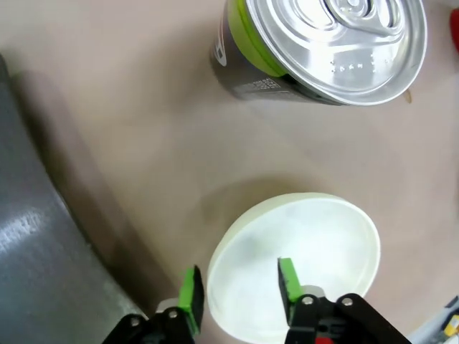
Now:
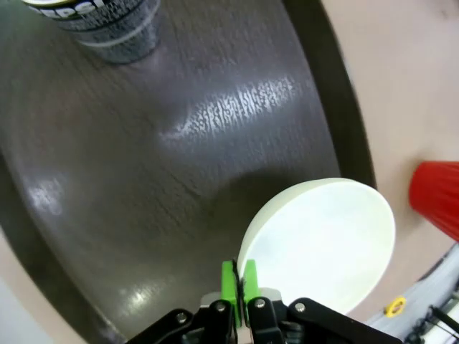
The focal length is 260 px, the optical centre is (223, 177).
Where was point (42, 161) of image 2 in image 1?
out of view
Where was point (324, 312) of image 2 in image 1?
on the gripper
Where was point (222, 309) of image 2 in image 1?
on the gripper
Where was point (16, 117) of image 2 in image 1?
out of view
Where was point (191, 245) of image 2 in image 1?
out of view
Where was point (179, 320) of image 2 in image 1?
on the gripper
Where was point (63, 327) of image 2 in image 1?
out of view
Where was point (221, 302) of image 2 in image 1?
on the gripper
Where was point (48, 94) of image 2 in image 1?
out of view
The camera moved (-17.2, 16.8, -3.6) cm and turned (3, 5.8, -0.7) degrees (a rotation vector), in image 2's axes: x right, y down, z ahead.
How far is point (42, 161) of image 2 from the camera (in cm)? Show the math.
Match in image 1: out of view, so can't triangulate
Estimated depth ≈ 15.2 cm
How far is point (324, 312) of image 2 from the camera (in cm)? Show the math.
Match in image 1: it moves with the camera, so can't triangulate
Estimated depth ≈ 8.4 cm
